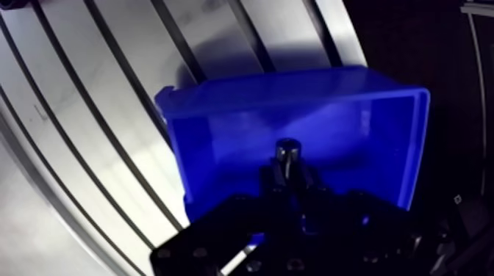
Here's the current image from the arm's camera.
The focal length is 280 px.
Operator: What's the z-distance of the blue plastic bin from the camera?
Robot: 0.226 m
